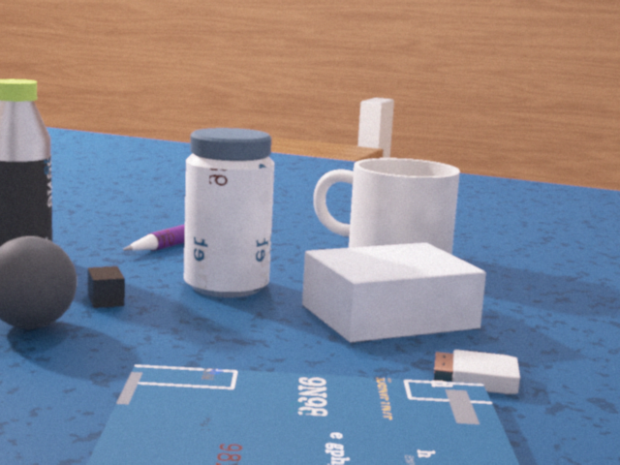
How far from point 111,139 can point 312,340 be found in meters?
0.82

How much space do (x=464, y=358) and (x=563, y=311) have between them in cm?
15.7

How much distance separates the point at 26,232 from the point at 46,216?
0.02 metres

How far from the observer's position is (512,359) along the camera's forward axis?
52.9cm

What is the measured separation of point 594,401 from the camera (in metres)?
0.50

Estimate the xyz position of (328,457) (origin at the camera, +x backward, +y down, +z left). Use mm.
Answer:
(-404, 99, -8)

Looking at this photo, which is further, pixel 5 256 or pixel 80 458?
pixel 5 256

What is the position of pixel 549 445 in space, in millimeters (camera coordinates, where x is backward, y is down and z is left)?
(-450, 103, -116)

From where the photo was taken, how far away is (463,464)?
0.41 metres

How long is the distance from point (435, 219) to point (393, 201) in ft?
0.12

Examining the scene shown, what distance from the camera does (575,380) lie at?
532 mm

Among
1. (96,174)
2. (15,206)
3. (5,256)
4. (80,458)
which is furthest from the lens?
(96,174)

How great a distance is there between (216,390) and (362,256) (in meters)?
0.18

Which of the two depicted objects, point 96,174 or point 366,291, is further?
point 96,174

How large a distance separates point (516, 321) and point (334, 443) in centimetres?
24.8

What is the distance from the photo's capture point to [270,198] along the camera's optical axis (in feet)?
2.10

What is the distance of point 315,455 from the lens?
1.330ft

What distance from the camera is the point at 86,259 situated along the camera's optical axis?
71.5 centimetres

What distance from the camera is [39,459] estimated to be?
0.41 meters

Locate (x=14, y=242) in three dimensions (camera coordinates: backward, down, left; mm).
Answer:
(-546, 6, 179)

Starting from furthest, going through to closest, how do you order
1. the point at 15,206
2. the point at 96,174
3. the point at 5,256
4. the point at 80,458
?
the point at 96,174, the point at 15,206, the point at 5,256, the point at 80,458

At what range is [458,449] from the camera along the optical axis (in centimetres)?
42.0

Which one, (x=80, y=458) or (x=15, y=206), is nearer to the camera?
(x=80, y=458)
